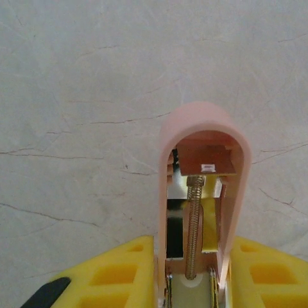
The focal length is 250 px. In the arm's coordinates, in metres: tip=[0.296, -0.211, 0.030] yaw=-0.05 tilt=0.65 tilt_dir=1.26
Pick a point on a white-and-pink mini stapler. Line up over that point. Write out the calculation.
White-and-pink mini stapler: at (203, 193)
Going straight down, the gripper lands at: (192, 249)
Offset right in the image: about -0.002 m
Offset up in the image: about 0.020 m
Image right, in the arm's axes = (cos(yaw), sin(yaw)) = (cos(-0.05), sin(-0.05)) = (0.999, -0.050)
Image up, in the arm's axes = (-sin(yaw), cos(yaw)) = (0.050, 0.999)
Move = offset right * image right + offset up * image up = -0.002 * (0.999, -0.050) + 0.020 * (0.050, 0.999) = (-0.001, 0.020) m
Target = tip + move = (0.296, -0.211) + (-0.001, 0.020) = (0.295, -0.191) m
Length of the move = sqrt((-0.001)^2 + 0.020^2) = 0.02002 m
Already lined up (within 0.02 m)? 0.02002 >= 0.02, so no
